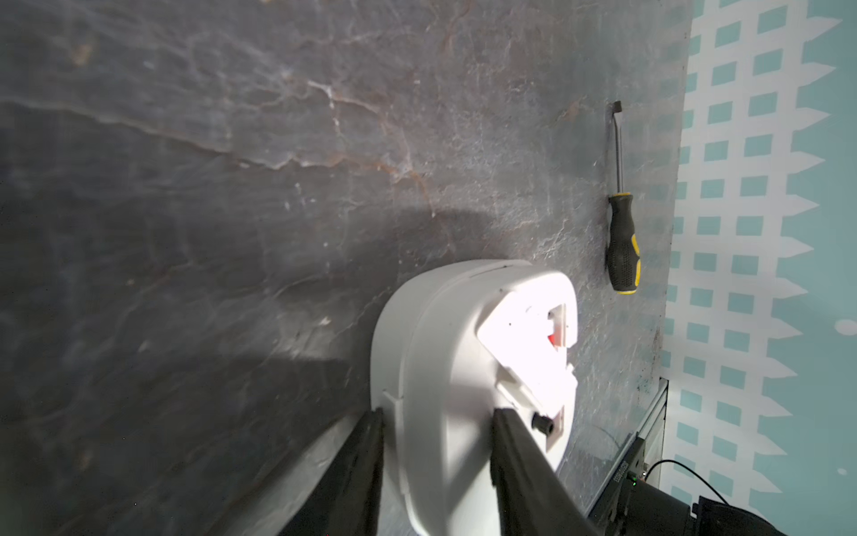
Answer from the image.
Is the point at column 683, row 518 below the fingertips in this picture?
yes

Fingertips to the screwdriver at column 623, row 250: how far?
24.0 cm

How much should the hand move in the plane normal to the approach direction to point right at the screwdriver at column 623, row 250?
right: 16.6 cm / down: 2.2 cm

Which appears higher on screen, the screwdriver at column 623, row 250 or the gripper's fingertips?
the screwdriver at column 623, row 250

